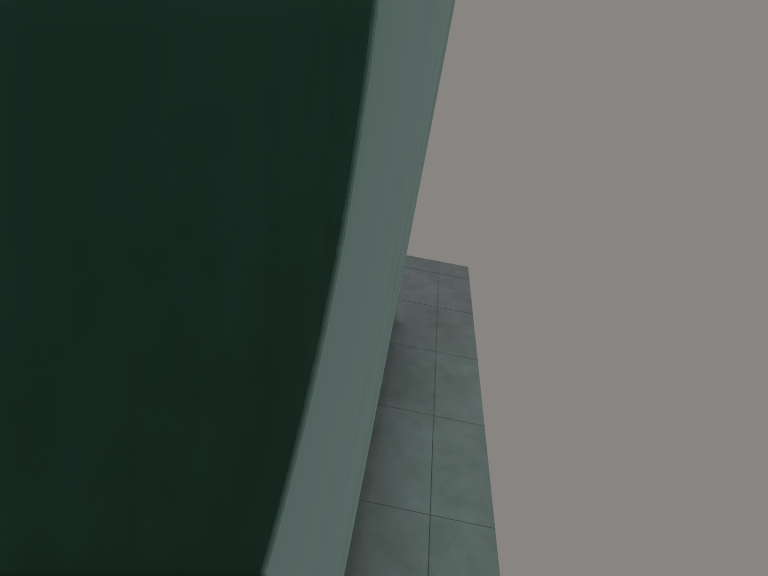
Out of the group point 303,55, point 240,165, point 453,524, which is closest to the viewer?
point 240,165

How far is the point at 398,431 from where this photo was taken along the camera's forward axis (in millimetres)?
2175

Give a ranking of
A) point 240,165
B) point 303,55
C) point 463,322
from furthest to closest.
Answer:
point 463,322, point 303,55, point 240,165

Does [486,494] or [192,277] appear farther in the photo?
[486,494]

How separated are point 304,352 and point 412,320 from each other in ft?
8.29

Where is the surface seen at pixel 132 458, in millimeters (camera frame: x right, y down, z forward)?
(-112, 76, 203)

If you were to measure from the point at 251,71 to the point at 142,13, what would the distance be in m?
0.10

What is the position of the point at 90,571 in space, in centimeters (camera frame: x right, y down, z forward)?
(-12.1, 11.6, 18.7)

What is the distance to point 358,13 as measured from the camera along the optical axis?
50.3 cm

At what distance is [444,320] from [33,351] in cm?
305.9

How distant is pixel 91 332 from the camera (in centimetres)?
15.9

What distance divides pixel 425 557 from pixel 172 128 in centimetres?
181.9

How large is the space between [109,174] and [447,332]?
2.92m

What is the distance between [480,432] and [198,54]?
7.487 feet

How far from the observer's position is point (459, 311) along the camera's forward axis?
3.28 meters

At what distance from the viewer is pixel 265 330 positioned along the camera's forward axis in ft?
1.24

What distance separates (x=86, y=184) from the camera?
0.470 ft

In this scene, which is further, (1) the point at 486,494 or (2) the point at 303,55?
(1) the point at 486,494

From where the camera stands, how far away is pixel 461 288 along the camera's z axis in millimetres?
3614

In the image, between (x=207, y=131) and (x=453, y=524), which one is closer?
(x=207, y=131)

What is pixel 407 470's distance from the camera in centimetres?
198.3

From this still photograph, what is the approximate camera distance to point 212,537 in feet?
1.12

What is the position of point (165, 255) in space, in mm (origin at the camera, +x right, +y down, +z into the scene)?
(-95, -14, 198)
